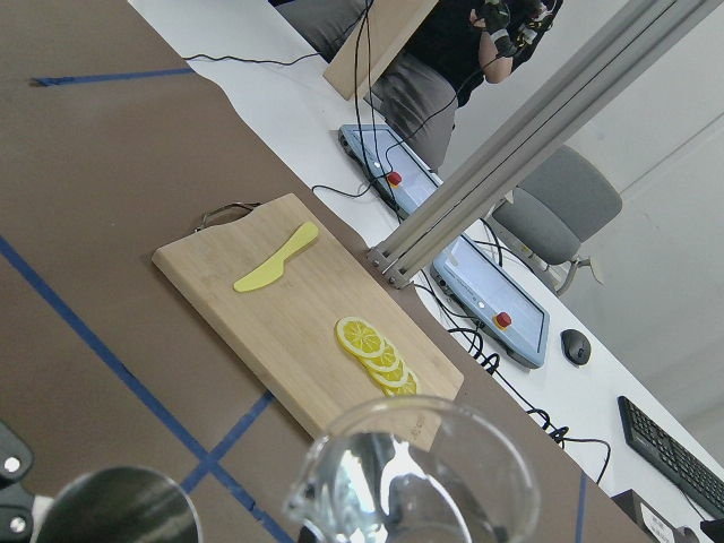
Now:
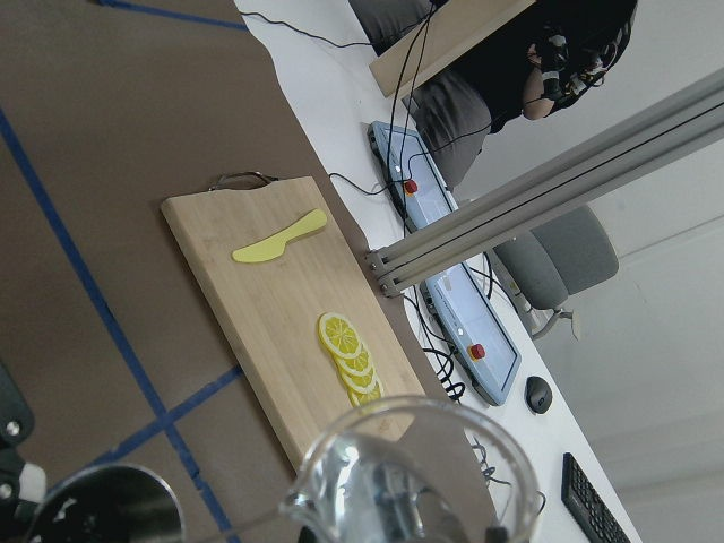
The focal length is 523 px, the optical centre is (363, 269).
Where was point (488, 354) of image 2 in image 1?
[514, 320]
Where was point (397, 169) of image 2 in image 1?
[376, 165]
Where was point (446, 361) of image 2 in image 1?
[474, 336]
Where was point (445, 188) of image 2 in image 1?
[429, 171]
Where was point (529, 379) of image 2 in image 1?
[563, 334]
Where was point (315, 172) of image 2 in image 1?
[295, 189]
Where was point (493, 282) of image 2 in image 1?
[502, 249]
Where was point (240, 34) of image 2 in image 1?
[188, 78]
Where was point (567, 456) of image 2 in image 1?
[621, 399]
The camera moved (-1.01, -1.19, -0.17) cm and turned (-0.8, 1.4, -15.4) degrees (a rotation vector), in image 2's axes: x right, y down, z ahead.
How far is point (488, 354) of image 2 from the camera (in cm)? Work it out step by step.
Match in image 1: (514, 320)
Lens distortion: small
Without the rotation = (514, 320) rotated by (0.8, -1.4, 15.4) degrees = (482, 349)
Disparity in x = 482 - 488 = -6 px, too small to triangulate
Estimated depth ≈ 107.9 cm
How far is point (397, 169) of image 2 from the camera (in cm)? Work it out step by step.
Match in image 1: (376, 165)
Lens distortion: small
Without the rotation = (376, 165) rotated by (0.8, -1.4, 15.4) degrees = (392, 163)
Disparity in y = 163 - 169 = -6 px, too small to triangulate
Estimated depth ≈ 111.7 cm
